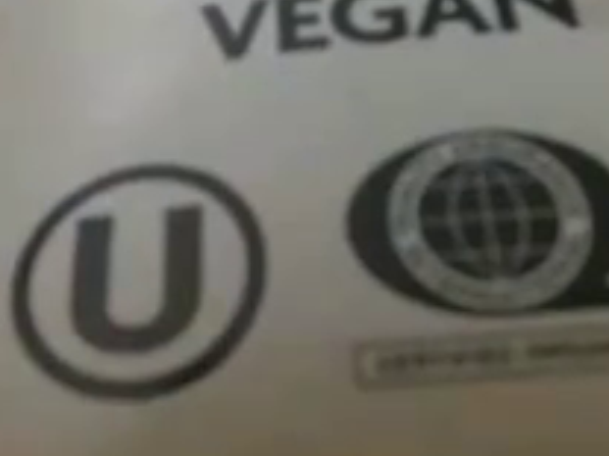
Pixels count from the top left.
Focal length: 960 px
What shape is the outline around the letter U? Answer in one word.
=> Circle
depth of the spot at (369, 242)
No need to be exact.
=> 51mm
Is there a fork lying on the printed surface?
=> No, there is no fork in the photo.
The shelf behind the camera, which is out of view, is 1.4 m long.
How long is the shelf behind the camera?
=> 1.4 m
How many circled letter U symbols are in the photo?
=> Just one
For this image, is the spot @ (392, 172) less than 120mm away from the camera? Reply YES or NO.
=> YES
